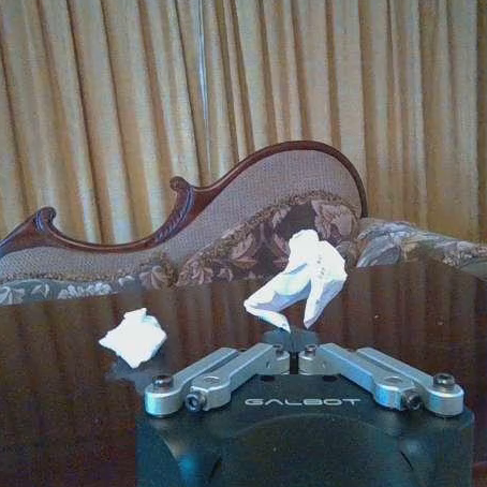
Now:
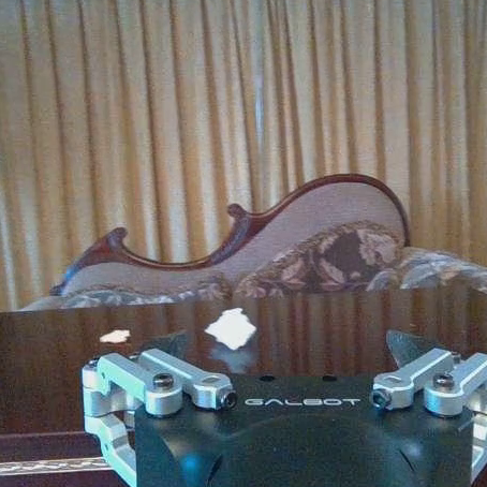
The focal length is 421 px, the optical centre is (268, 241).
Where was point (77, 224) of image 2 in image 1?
[2, 205]
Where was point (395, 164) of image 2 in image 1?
[349, 130]
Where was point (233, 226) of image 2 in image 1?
[177, 202]
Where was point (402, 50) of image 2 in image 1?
[355, 8]
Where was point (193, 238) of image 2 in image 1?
[136, 216]
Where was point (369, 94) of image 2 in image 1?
[321, 56]
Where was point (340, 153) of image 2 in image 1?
[292, 119]
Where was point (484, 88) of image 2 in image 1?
[439, 49]
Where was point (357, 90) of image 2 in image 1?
[308, 51]
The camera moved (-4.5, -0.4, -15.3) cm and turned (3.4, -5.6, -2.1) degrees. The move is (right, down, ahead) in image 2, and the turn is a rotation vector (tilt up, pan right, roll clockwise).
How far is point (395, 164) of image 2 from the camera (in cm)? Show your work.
Match in image 1: (349, 130)
Lens distortion: small
With the camera's turn undone = (349, 130) rotated by (-3.4, 5.6, 2.1) degrees = (395, 158)
Shift in y = 158 - 164 = -6 px, too small to triangulate
Depth ≈ 249.0 cm
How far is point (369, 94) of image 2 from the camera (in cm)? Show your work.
Match in image 1: (321, 56)
Lens distortion: small
With the camera's turn undone = (321, 56) rotated by (-3.4, 5.6, 2.1) degrees = (368, 85)
Shift in y = 85 - 94 = -9 px, too small to triangulate
Depth ≈ 246.5 cm
